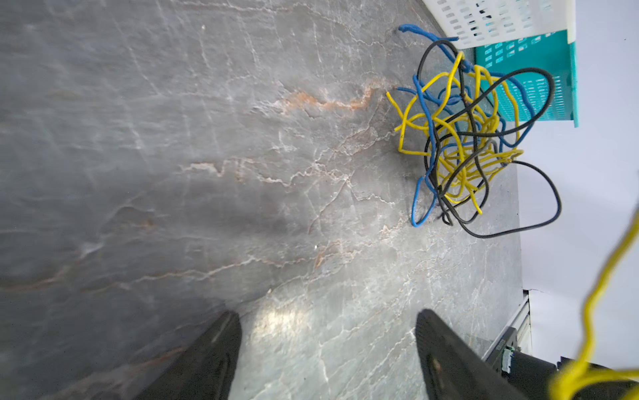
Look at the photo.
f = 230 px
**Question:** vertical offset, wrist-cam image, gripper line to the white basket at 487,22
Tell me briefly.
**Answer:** I'd say 13.4 cm up.

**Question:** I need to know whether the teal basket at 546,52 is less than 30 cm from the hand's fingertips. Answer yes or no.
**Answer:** no

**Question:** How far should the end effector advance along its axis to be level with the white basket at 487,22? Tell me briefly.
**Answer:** 21.9 cm.

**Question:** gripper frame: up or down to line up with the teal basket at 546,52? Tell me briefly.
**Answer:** Shift up.

